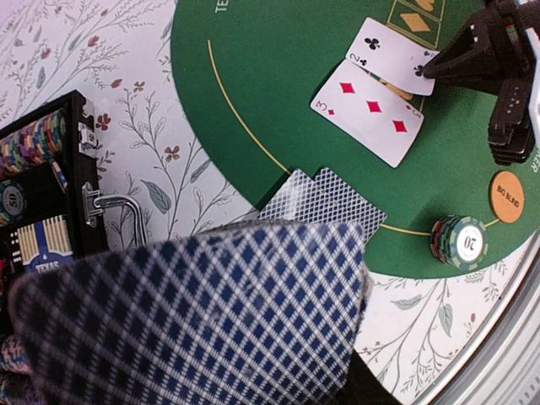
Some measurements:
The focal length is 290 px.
Is the open chip case at pixel x=42, y=186 less than 30 centimetres from the camera? Yes.
Depth ordering question: point x=375, y=319 in front of point x=112, y=34 relative to the camera? Yes.
How far apart, point to point, are the open chip case at pixel x=42, y=186 and point x=396, y=150? [cm] 31.2 centimetres.
If I drew a straight line from point x=112, y=34 to point x=34, y=104, how long would it be? [cm] 11.6 centimetres.
Is it the case that point x=68, y=41 lies farther from the camera than point x=410, y=260? Yes.
Which is nearer to us in this shot, point x=471, y=19 or point x=34, y=104? Point x=471, y=19.
Taking depth into account, what's the distance between point x=410, y=260 and point x=471, y=19? [cm] 21.0 centimetres.
